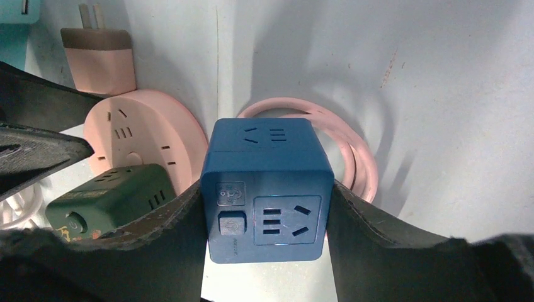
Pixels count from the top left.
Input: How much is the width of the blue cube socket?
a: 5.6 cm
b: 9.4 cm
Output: a
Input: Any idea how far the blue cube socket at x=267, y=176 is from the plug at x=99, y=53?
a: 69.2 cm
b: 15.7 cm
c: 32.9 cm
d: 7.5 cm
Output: b
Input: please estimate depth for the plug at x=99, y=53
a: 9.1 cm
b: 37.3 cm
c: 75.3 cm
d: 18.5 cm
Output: d
